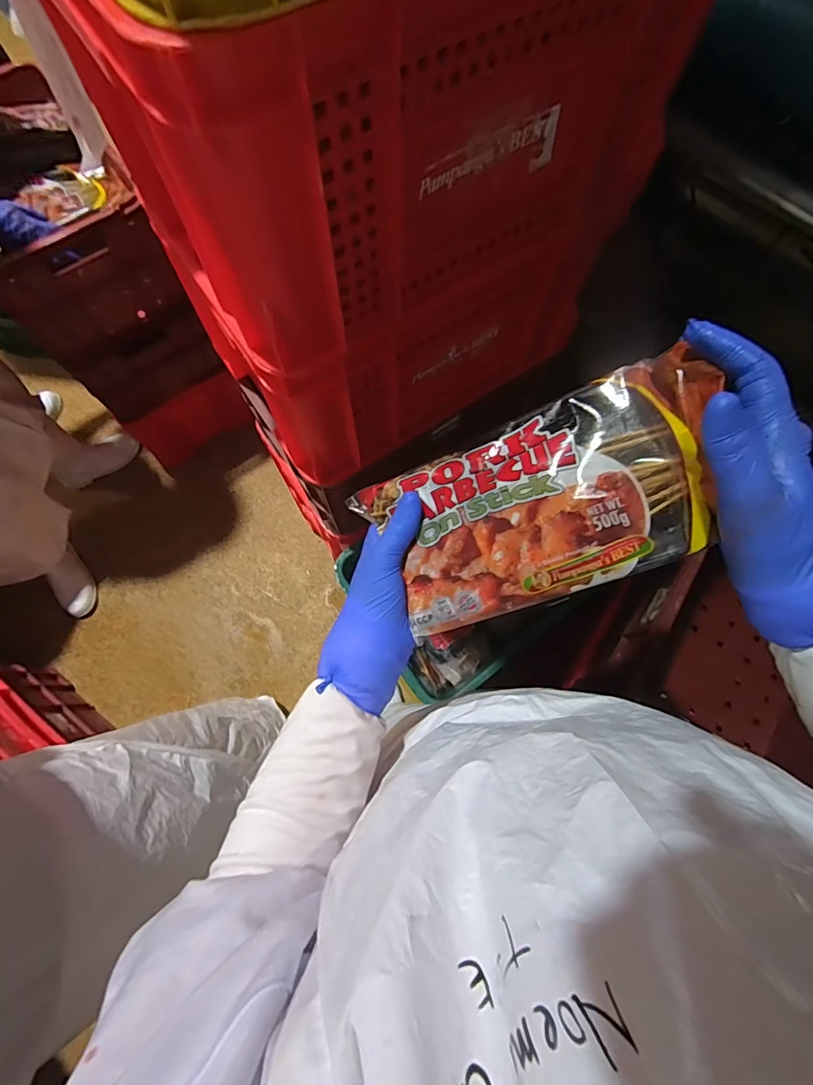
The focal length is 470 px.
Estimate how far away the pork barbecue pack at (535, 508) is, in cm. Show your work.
Edge pixels: (378, 526), (715, 369)
Actual size ≈ 26.3 cm
Size in the image = √((715 - 378)² + (526 - 369)²) = 372 px
Depth = focal length × actual size / size in the image = 470 × 26.3 / 372 = 33.2 cm
